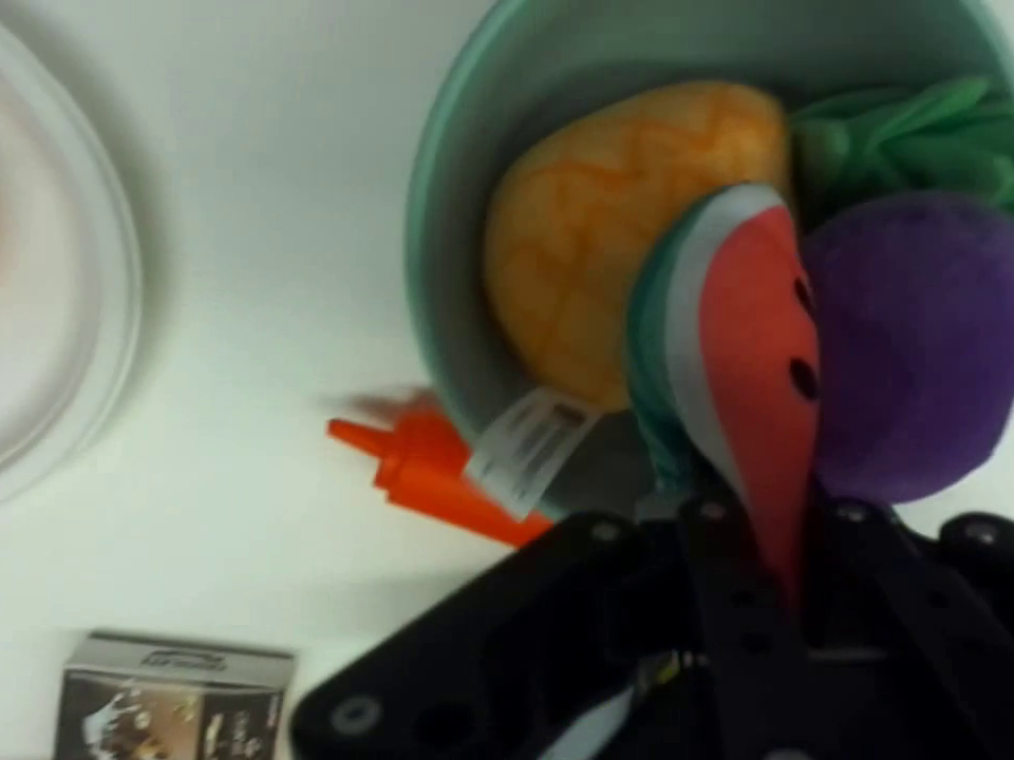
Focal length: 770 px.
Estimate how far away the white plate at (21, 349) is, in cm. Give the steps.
Physical size ≈ 14.1 cm
Opposite edges: (25, 49), (25, 487)
Size in pixels = 487 - 49 = 438 px
Distance = focal length × physical size / size in pixels = 770 × 14.1 / 438 = 24.8 cm
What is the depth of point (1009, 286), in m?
0.161
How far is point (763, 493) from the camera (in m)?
0.140
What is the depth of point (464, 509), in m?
0.263
